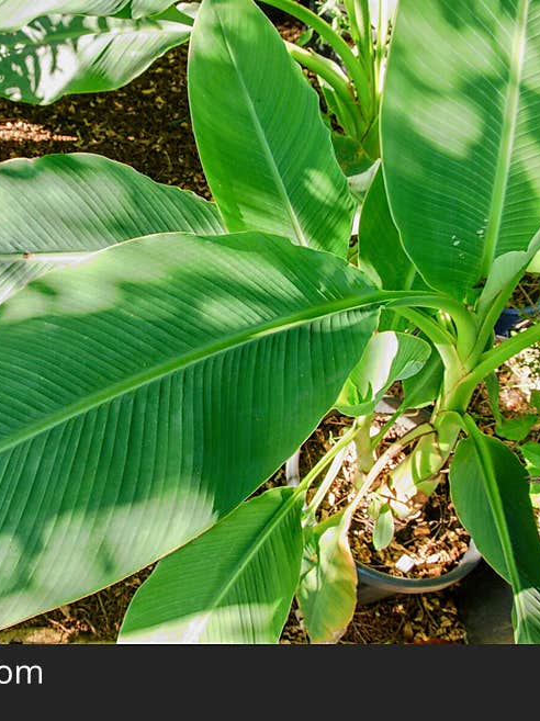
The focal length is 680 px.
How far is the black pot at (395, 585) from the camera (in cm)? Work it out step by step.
Opposite edges: (357, 585), (480, 563)
Actual size ≈ 22.1 cm
Size in pixels = √((480 − 357)² + (585 − 563)²) = 125 px
Distance = focal length × actual size ÷ size in pixels = 680 × 22.1 ÷ 125 = 120.2 cm
